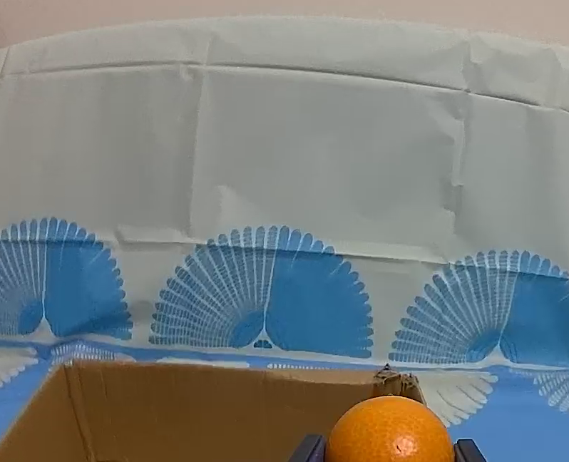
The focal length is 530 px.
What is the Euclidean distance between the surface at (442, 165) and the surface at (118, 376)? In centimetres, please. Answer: ~44.3 centimetres
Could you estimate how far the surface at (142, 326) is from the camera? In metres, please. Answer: ~0.650 metres
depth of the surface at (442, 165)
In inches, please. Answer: ~24.9 inches
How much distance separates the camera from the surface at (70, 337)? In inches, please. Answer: ~26.1 inches
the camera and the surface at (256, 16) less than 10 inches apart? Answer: No
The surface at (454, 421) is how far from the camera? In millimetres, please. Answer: ~524 millimetres
